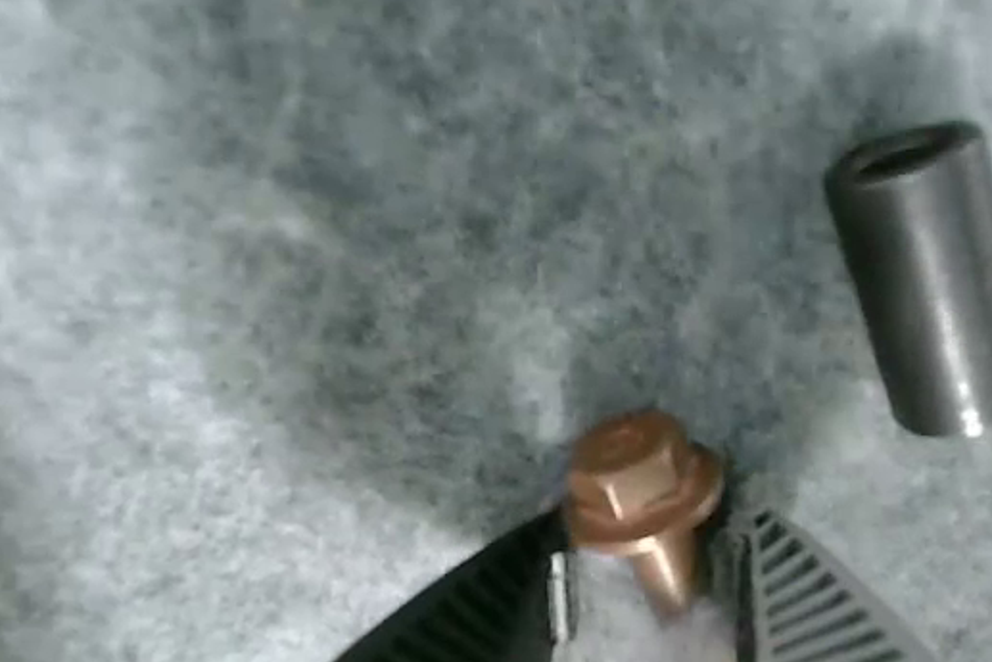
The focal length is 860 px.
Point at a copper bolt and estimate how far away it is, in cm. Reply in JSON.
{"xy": [641, 486], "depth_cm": 10.8}
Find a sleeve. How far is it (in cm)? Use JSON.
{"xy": [931, 279], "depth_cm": 10.4}
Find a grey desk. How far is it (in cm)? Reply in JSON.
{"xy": [217, 327], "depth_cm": 10.0}
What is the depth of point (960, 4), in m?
0.099
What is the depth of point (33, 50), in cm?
8.8
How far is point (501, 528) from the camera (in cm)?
11.4
